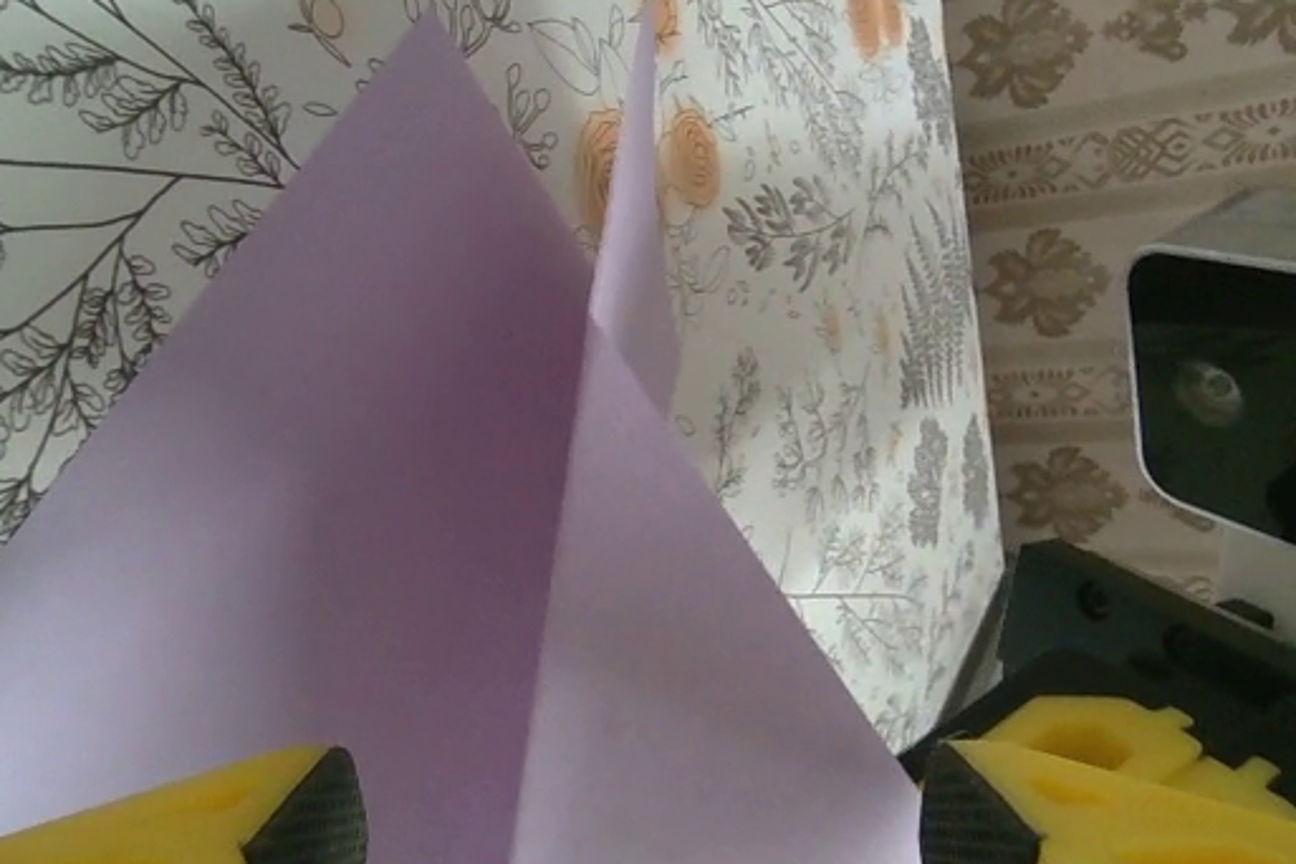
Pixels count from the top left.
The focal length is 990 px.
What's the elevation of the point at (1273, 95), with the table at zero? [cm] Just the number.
14.4
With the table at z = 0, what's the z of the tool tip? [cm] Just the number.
7.3
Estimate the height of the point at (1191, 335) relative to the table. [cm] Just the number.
11.8
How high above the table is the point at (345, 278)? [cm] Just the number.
0.0
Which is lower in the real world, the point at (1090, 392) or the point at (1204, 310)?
point at (1090, 392)
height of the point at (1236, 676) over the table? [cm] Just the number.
12.1
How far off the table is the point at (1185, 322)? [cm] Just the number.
11.7
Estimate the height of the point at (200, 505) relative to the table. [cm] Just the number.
0.0
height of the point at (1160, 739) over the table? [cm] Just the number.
11.3
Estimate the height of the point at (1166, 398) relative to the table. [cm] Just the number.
11.4
